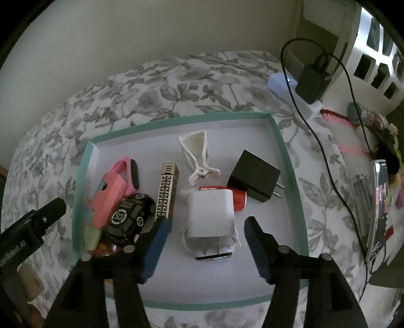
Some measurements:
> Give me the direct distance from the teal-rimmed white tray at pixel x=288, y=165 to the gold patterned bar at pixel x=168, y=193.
147 mm.
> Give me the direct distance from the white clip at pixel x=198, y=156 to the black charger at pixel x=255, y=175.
64 mm.
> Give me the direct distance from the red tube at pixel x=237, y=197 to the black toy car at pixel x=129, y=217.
114 mm.
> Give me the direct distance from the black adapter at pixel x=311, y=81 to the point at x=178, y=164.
250 mm.
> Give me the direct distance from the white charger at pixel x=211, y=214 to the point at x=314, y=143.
212 mm.
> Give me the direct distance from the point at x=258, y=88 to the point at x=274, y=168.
191 mm.
